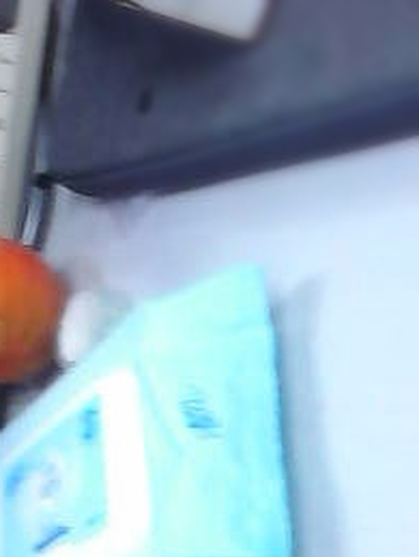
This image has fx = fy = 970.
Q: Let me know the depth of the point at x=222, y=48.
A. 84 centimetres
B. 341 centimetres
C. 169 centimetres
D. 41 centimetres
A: D
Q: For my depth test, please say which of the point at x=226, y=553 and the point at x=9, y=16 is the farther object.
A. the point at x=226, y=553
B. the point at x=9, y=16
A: B
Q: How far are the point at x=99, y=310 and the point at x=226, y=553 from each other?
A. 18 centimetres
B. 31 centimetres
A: A
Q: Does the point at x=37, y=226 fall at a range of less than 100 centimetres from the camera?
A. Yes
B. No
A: A
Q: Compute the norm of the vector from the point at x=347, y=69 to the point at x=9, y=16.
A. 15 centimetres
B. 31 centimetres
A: B
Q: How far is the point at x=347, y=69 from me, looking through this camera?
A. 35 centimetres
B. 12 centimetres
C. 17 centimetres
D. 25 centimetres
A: A
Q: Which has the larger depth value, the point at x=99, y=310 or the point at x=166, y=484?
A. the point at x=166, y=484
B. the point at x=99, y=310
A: B
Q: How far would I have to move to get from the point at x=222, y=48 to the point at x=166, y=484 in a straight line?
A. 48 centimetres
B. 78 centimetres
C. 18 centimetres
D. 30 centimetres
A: C
